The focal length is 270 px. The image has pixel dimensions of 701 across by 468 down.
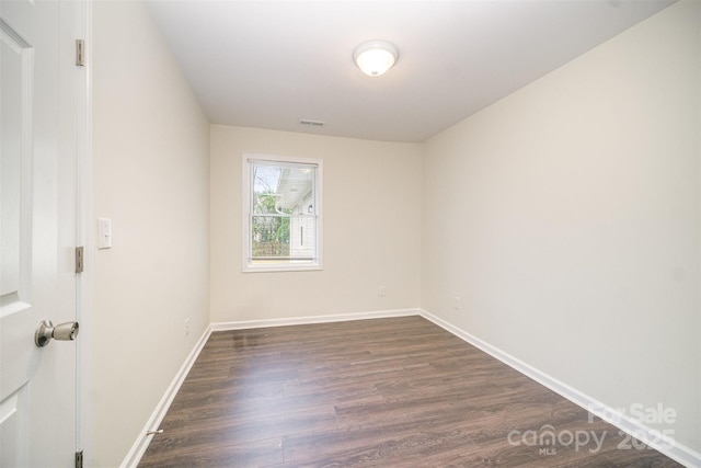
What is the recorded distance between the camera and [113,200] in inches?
48.3

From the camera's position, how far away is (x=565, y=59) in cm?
203

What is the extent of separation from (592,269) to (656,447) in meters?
1.05

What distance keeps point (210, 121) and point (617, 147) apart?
3797mm

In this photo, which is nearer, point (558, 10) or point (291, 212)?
point (558, 10)

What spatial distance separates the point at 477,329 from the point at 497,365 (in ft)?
1.54

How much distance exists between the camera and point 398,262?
3959 millimetres

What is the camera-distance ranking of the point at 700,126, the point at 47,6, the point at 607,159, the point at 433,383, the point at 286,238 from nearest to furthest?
1. the point at 47,6
2. the point at 700,126
3. the point at 607,159
4. the point at 433,383
5. the point at 286,238

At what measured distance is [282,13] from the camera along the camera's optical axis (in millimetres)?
1638

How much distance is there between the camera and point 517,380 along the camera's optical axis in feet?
7.36

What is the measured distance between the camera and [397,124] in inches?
130

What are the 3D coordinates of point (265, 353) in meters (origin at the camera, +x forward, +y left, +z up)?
(2.71, 0.85, -1.20)

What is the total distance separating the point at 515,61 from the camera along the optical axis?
2.08 meters

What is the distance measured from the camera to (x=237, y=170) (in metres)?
3.39

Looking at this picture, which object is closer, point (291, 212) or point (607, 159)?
point (607, 159)

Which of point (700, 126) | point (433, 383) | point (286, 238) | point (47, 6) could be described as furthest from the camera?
point (286, 238)

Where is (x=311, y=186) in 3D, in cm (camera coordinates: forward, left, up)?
(375, 54, 65)

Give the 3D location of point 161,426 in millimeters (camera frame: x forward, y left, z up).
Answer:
(1682, 1176, -1200)

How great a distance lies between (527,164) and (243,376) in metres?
3.06

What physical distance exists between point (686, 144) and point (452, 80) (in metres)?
1.53

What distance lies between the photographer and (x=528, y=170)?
2375 mm

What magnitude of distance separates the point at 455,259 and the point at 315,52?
8.57ft

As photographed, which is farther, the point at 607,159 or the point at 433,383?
the point at 433,383
